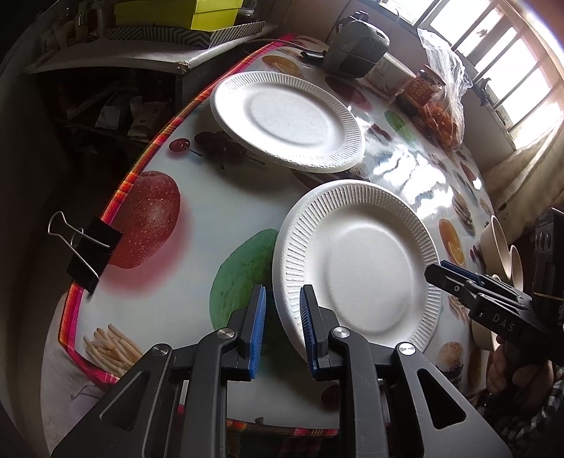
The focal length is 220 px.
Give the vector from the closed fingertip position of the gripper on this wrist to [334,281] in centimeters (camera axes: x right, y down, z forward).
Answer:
(3.8, -0.3, 1.5)

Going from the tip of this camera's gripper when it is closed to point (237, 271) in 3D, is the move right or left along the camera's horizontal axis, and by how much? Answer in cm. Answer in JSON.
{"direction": "left", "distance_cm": 2.9}

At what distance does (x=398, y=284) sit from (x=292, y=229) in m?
0.11

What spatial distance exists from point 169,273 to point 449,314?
0.30m

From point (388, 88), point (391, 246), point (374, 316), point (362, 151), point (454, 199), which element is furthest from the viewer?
point (388, 88)

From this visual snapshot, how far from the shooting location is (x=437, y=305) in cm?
15.4

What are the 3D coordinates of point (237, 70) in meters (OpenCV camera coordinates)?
(-0.061, -0.232, 0.235)

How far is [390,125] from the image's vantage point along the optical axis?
308 mm

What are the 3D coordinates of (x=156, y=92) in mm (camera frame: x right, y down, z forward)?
(-336, -391, 419)

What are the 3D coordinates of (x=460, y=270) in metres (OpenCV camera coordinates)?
(0.187, 0.035, 0.166)

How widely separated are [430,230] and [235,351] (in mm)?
273

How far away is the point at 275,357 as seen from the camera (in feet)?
0.43

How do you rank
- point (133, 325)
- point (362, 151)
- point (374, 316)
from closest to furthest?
point (133, 325) < point (374, 316) < point (362, 151)

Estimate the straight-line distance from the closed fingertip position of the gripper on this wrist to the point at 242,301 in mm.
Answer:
28

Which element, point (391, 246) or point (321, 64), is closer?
point (391, 246)

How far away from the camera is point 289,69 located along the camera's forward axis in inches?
10.69

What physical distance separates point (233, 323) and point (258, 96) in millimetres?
233

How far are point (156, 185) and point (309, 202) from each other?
0.12 m

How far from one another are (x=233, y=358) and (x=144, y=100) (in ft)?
2.11

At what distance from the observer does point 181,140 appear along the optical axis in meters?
0.17

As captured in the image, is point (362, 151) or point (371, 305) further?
point (362, 151)

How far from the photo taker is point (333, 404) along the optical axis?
12.5 cm

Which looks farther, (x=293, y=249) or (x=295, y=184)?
(x=295, y=184)

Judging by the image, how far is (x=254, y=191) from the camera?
17.0cm

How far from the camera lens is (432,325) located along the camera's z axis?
148 millimetres

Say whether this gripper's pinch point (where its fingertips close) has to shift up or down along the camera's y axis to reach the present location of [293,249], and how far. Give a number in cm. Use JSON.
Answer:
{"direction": "up", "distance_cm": 2.7}

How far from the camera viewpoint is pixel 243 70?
23.7cm
